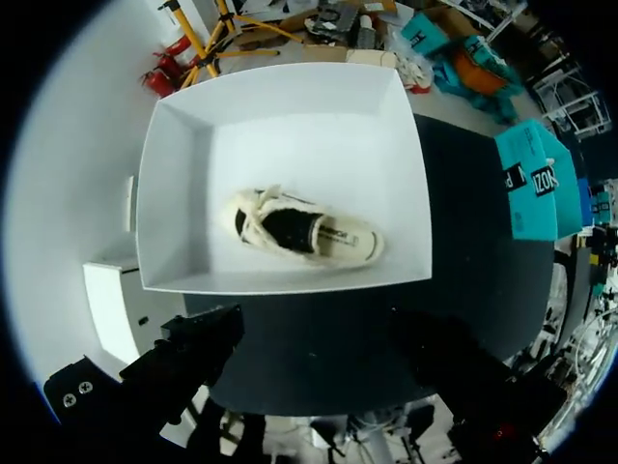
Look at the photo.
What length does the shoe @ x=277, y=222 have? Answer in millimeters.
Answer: The estimate for the length of the shoe @ x=277, y=222 is 250 mm.
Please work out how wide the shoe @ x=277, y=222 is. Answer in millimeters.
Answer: Width-wise, the shoe @ x=277, y=222 comes in at 78 mm.
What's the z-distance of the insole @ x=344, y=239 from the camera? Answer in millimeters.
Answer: In this image, the depth of the insole @ x=344, y=239 is roughly 321 mm.
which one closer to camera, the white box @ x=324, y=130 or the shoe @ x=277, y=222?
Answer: Between the white box @ x=324, y=130 and the shoe @ x=277, y=222, the one closer to the camera is the shoe.
